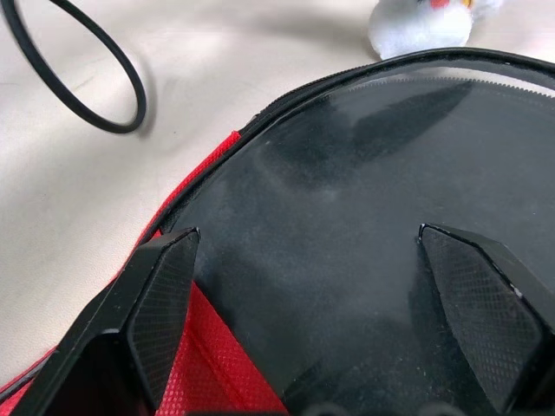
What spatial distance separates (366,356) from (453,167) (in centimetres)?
7.3

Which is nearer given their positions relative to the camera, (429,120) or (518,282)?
(518,282)

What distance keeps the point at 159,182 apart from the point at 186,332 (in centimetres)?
7.9

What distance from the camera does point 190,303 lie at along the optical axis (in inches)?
4.07

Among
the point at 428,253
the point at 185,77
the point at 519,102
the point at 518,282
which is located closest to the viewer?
the point at 518,282

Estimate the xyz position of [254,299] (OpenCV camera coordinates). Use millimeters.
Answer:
(-6, 28, 106)

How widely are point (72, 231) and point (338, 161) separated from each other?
0.377 ft

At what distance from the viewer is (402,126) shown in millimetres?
134

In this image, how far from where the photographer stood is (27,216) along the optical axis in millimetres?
152

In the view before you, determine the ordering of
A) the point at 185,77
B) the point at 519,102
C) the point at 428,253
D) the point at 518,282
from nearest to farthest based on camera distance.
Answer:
1. the point at 518,282
2. the point at 428,253
3. the point at 519,102
4. the point at 185,77

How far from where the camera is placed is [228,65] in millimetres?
195

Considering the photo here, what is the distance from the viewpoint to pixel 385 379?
0.089m

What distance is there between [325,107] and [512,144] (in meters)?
0.071

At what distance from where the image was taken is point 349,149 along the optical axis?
132 millimetres

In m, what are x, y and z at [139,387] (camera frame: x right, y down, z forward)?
(-0.026, 0.034, 0.065)

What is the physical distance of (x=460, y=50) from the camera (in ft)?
0.537

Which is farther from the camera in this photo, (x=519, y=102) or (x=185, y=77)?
(x=185, y=77)

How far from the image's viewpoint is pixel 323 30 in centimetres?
19.9

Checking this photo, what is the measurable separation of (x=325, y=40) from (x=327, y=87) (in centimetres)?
6.3

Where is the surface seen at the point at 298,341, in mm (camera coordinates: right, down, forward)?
(7, 38, 97)

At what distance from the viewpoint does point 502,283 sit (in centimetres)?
6.7

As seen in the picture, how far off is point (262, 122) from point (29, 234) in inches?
4.39

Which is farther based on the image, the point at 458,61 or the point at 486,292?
the point at 458,61
